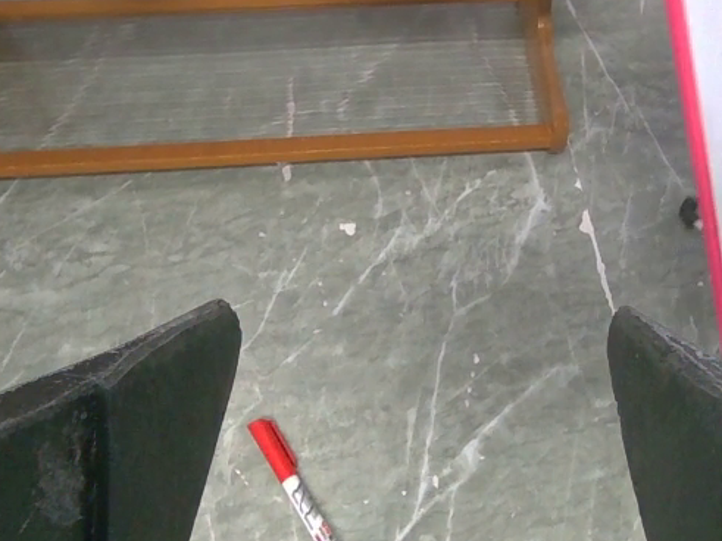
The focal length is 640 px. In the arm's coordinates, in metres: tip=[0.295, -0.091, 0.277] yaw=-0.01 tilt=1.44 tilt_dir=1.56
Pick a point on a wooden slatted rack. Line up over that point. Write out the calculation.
Wooden slatted rack: at (238, 147)
Spot straight below the gripper: (413, 507)
Offset right in the picture ≈ -0.145 m
Offset up in the picture ≈ 0.252 m
Picture right, in the arm's axes = (cos(yaw), sin(yaw)) = (cos(-0.01), sin(-0.01)) = (1.000, -0.010)
Picture up, in the arm's axes = (-sin(yaw), cos(yaw)) = (0.010, 1.000)
Move = offset right × picture right + offset up × picture up = -0.145 × (1.000, -0.010) + 0.252 × (0.010, 1.000) = (-0.142, 0.253) m
Target = tip + move = (0.295, -0.091) + (-0.142, 0.253) = (0.153, 0.162) m
Length of the move = √((-0.142)² + 0.253²) = 0.290 m
Lined up before the move (within 0.02 m)? 0.290 ≥ 0.02, so no
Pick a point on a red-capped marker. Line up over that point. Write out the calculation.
Red-capped marker: at (305, 502)
Spot straight below the gripper: (413, 507)
Offset right in the picture ≈ -0.063 m
Offset up in the picture ≈ -0.001 m
Picture right, in the arm's axes = (cos(yaw), sin(yaw)) = (cos(-0.01), sin(-0.01)) = (1.000, -0.010)
Picture up, in the arm's axes = (-sin(yaw), cos(yaw)) = (0.010, 1.000)
Move = offset right × picture right + offset up × picture up = -0.063 × (1.000, -0.010) + (-0.001) × (0.010, 1.000) = (-0.063, 0.000) m
Target = tip + move = (0.295, -0.091) + (-0.063, 0.000) = (0.232, -0.091) m
Length of the move = √((-0.063)² + 0.000²) = 0.063 m
Lined up before the move (within 0.02 m)? 0.063 ≥ 0.02, so no
